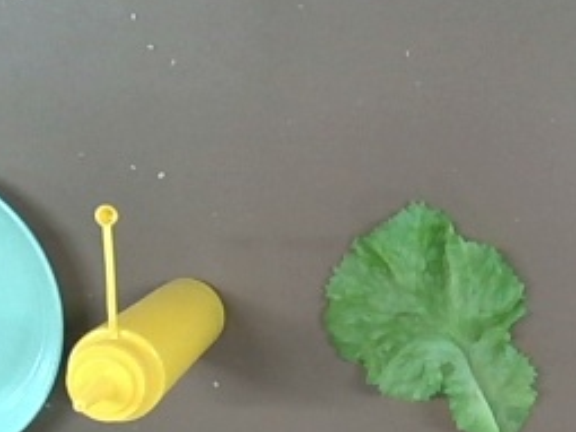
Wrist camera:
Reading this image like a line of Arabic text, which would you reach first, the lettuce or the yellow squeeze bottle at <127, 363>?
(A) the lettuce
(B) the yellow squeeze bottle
(A)
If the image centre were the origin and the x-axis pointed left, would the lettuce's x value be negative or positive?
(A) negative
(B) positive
(A)
